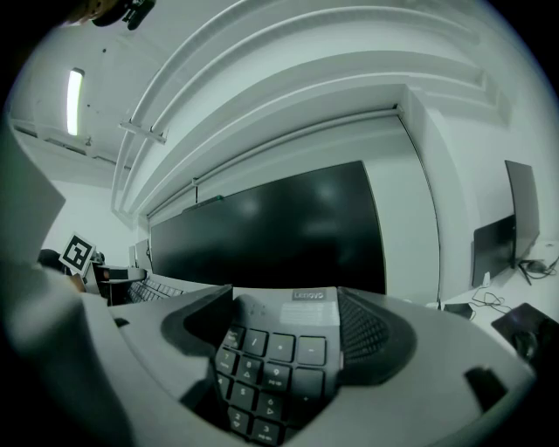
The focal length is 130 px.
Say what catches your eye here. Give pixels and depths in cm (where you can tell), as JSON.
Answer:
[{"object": "monitor", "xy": [271, 231], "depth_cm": 16.9}, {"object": "keyboard", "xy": [271, 357]}]

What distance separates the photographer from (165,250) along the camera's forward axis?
0.265 metres

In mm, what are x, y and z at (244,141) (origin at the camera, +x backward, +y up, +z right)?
(-836, 573, -263)

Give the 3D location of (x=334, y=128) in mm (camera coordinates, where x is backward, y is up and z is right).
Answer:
(-705, 597, 337)

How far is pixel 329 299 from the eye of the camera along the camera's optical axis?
0.075 meters

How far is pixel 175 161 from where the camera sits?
1082 millimetres

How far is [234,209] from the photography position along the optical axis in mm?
194

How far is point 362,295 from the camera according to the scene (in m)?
0.067

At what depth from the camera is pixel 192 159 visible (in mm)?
923

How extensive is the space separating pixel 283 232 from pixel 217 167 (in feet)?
3.847

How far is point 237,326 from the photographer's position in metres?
0.073

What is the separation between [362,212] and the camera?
0.134 metres

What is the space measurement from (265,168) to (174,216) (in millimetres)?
739

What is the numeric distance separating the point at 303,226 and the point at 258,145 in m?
0.960

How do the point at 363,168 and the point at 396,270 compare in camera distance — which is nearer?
the point at 363,168

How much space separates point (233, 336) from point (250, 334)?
0.012 m

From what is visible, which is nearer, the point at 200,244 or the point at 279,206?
the point at 279,206

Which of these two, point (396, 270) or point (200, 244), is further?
point (396, 270)
